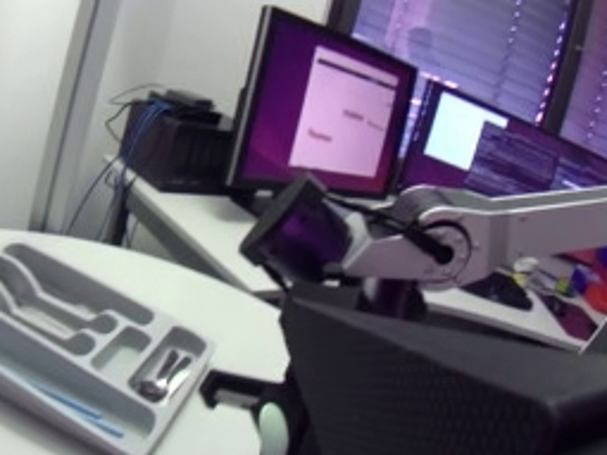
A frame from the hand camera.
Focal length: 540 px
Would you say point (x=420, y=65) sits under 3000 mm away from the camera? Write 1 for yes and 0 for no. 1
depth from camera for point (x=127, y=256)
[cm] 98.8 cm.
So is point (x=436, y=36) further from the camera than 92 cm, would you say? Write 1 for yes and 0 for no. 1
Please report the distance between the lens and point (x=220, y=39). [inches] 84.7 in.
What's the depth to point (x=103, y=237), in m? 1.588 m.
